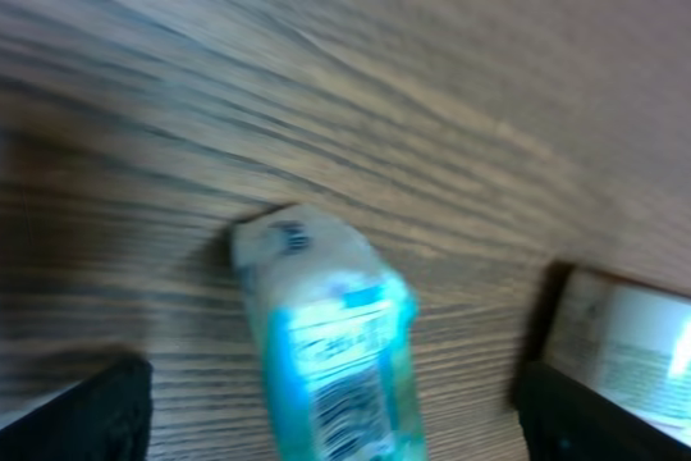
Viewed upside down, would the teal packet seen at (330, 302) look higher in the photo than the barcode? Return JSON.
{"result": "no"}
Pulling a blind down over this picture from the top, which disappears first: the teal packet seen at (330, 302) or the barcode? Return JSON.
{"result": "the teal packet"}
